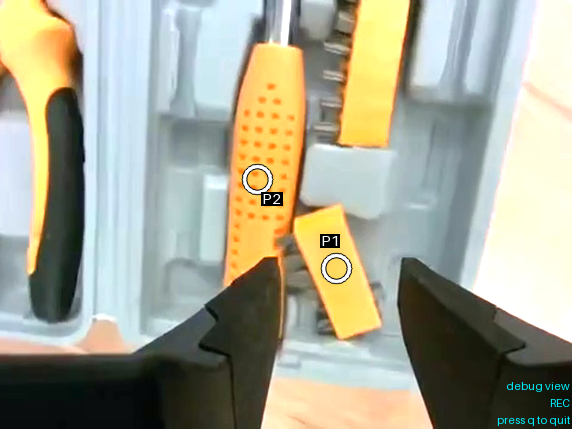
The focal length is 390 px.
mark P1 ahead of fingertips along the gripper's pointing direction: 2.3 cm.
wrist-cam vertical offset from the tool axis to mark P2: 2.1 cm up.
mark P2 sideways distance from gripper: 2.9 cm left.
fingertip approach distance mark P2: 2.9 cm.
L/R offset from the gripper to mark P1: 0.3 cm left.
